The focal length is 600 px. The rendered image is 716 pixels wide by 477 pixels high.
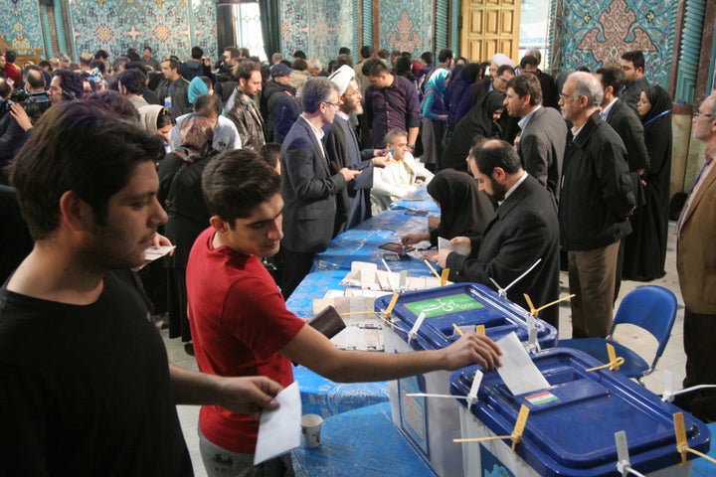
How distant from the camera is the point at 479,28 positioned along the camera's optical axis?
11.1 metres

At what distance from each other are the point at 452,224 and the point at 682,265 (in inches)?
52.8

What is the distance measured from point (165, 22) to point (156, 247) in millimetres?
13800

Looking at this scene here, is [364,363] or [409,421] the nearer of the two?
[364,363]

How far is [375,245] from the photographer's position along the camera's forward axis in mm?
4258

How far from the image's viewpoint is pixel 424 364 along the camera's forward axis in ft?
5.16

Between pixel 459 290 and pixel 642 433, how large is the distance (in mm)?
923

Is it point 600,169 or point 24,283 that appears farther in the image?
point 600,169

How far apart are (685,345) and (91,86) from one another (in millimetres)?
7813

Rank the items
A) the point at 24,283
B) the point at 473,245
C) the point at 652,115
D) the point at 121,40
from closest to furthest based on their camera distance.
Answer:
the point at 24,283 → the point at 473,245 → the point at 652,115 → the point at 121,40

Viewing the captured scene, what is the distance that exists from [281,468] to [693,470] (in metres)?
1.24

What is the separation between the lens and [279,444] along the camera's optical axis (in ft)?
4.35

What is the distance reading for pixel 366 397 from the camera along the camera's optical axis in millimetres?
2387

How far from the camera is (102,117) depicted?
3.68 feet

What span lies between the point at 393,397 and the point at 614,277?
260cm

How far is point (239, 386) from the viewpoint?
150 cm

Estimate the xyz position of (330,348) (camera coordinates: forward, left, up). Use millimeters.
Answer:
(1594, 72, -290)

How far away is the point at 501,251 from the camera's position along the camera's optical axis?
291 cm

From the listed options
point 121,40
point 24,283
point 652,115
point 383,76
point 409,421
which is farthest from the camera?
point 121,40

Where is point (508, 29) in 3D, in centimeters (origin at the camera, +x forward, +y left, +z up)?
(1122, -280, 389)

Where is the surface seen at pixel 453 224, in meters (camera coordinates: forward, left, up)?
(3.92, -0.62, 0.09)

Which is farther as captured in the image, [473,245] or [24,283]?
[473,245]

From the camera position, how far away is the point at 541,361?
1636 millimetres
